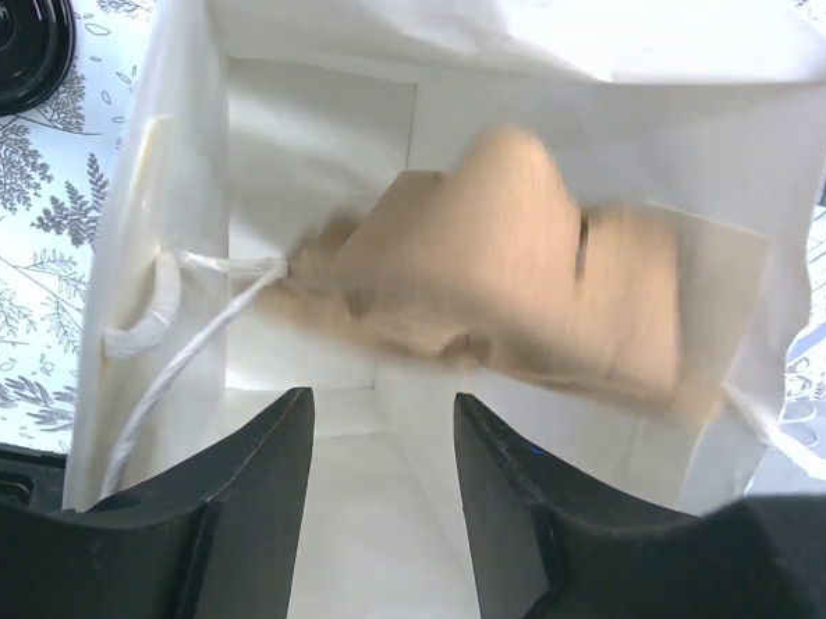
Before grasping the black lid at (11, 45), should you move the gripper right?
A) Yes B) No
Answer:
B
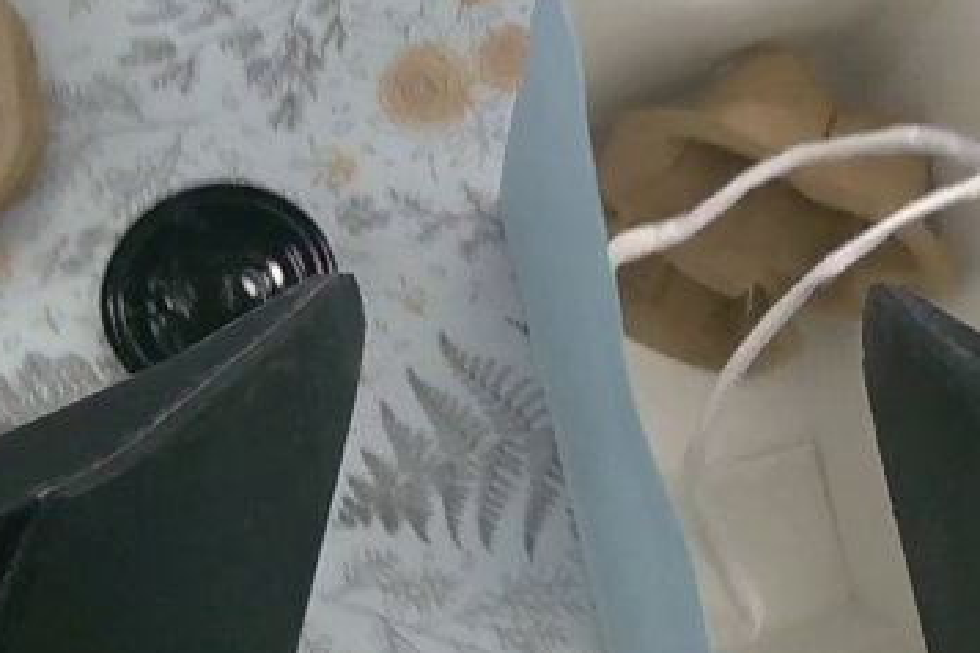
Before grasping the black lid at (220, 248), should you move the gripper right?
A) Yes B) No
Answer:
B
